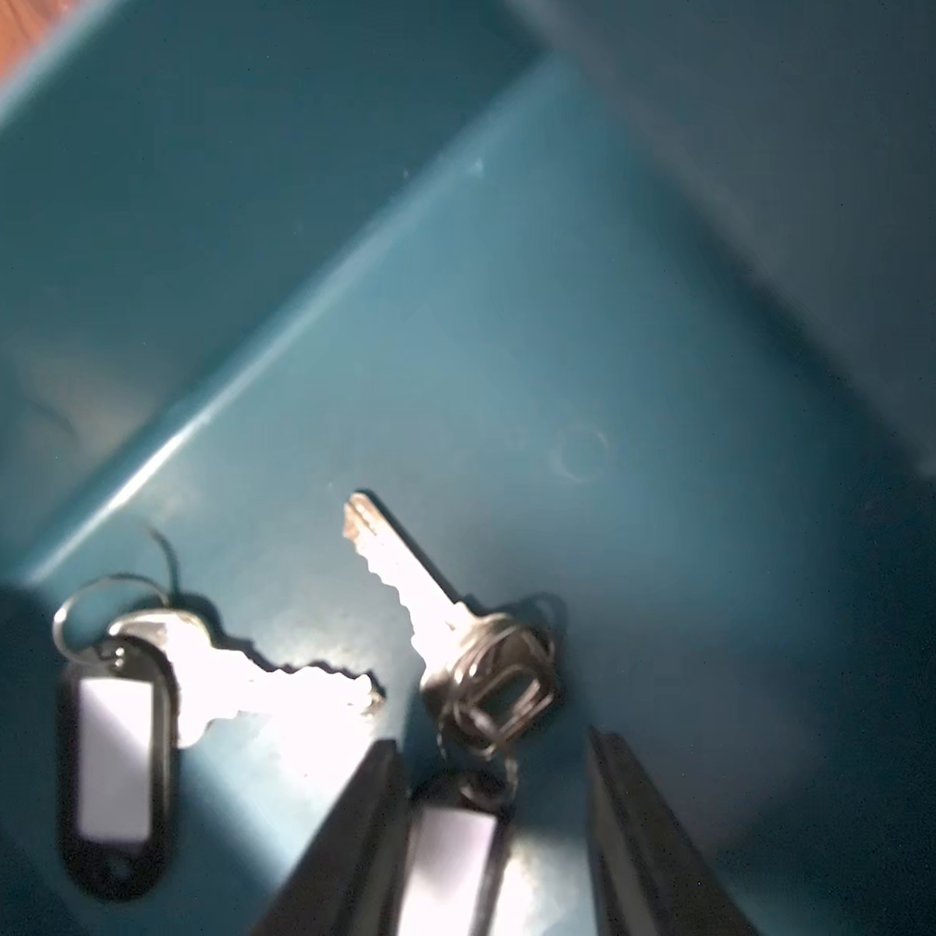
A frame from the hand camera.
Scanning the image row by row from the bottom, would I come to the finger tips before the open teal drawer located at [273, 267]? yes
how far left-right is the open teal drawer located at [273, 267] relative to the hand left 3.7 centimetres
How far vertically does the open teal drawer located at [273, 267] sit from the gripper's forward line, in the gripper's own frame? up 7.6 centimetres
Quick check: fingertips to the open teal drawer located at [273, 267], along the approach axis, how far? approx. 3.9 centimetres
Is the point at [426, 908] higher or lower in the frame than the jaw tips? lower
